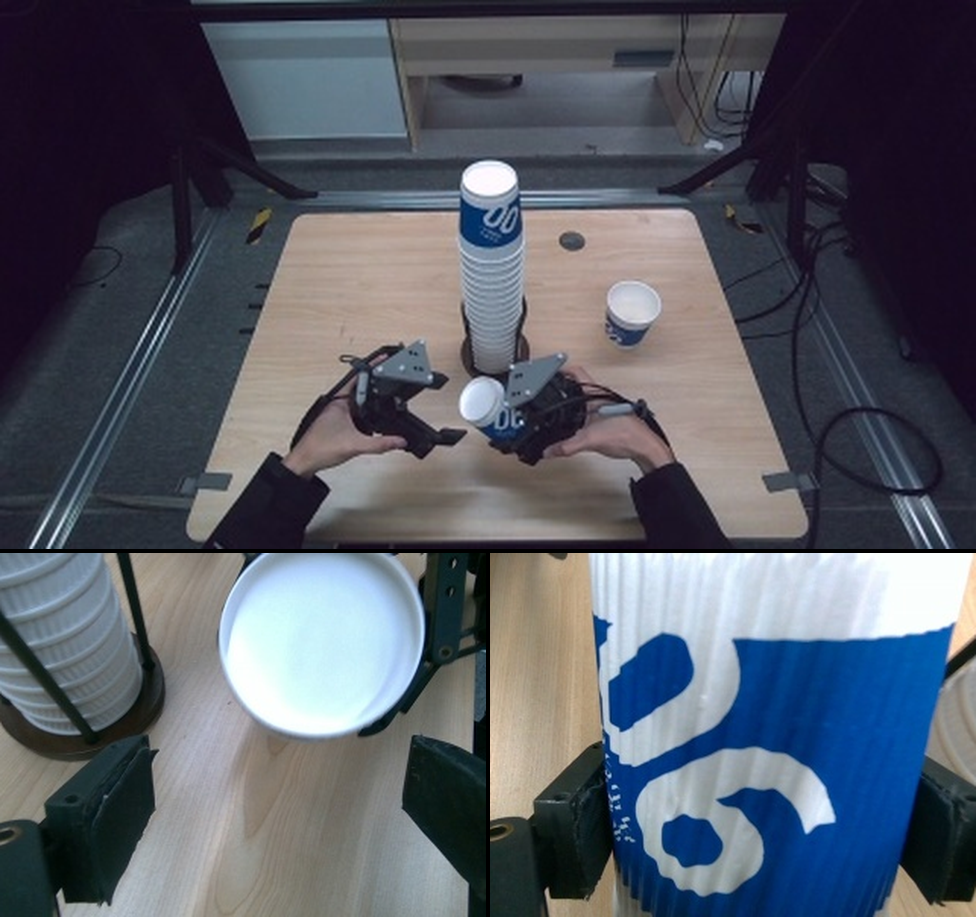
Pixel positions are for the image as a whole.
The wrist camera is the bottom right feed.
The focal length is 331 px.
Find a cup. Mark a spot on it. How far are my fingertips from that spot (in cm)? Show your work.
Where the fingertips would meet: at (742, 753), depth ≈ 11.2 cm
Cup: at (760, 742), depth ≈ 5.0 cm
Ahead = object depth − fingertip depth = 5.0 − 11.2 = -6.2 cm
Right of the fingertips ≈ -0.2 cm
Down from the fingertips ≈ -0.5 cm
Total distance = √(ahead² + right² + down²) = √((-6.2)² + (-0.2)² + (-0.5)²) = 6.2 cm
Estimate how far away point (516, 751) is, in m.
0.17
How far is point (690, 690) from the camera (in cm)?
5.0
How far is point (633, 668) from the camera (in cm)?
5.2
